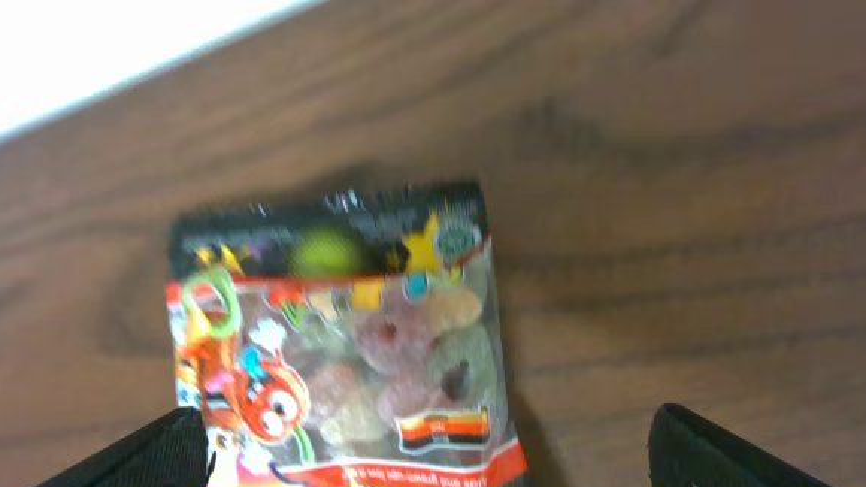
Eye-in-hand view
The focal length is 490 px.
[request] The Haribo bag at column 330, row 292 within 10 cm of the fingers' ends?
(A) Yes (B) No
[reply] A
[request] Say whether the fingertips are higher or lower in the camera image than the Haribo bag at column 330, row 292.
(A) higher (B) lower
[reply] B
